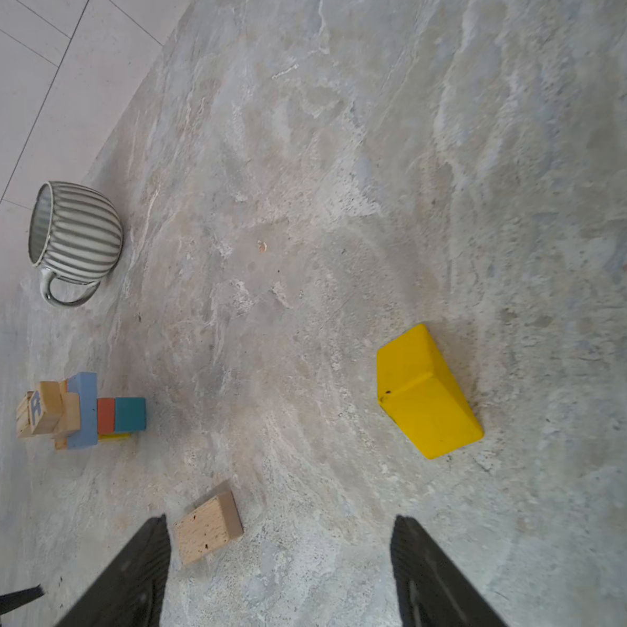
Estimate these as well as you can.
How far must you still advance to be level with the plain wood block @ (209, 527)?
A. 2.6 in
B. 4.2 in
B
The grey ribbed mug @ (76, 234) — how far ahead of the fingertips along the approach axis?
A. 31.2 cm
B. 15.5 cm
A
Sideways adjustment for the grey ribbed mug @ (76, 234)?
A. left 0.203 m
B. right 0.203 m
A
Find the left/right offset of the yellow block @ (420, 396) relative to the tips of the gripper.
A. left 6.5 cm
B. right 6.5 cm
B
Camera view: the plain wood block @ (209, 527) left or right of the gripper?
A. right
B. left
B
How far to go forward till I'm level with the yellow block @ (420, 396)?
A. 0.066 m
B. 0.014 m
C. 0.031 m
A
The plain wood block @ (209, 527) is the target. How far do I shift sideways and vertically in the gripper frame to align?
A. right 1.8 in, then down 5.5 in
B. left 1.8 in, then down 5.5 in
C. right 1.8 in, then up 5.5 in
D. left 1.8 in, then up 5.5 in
B
